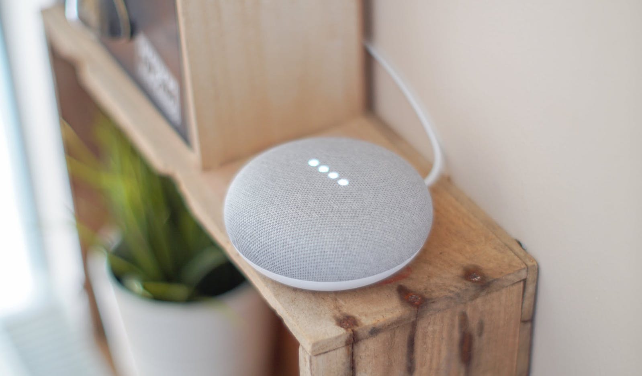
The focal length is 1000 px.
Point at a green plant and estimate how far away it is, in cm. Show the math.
Pixel: (148, 223)
Edges: (65, 123), (205, 296)
Size in the image = √((205 - 65)² + (296 - 123)²) = 223 px
Real size ≈ 14.7 cm
Distance = focal length × real size / size in the image = 1000 × 14.7 / 223 = 65.9 cm
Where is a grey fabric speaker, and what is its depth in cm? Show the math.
Pixel: (328, 212)
Edges: (224, 212), (432, 212)
Size in the image = 432 - 224 = 208 px
Real size ≈ 9.5 cm
Distance = focal length × real size / size in the image = 1000 × 9.5 / 208 = 45.7 cm
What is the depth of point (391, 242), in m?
0.451
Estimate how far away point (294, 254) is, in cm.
44.9
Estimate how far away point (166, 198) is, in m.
0.683
